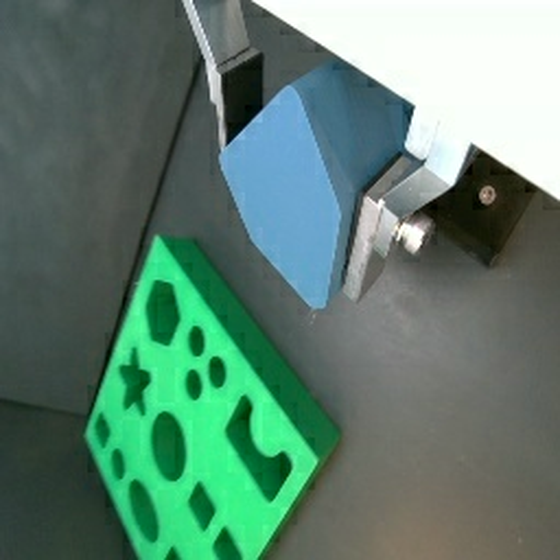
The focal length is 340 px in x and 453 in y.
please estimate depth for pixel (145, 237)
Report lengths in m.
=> 0.438
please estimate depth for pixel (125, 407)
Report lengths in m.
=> 0.386
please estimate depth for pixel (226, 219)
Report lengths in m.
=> 0.368
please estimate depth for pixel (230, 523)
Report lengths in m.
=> 0.304
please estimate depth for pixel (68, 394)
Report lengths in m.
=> 0.489
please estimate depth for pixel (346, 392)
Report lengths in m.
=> 0.298
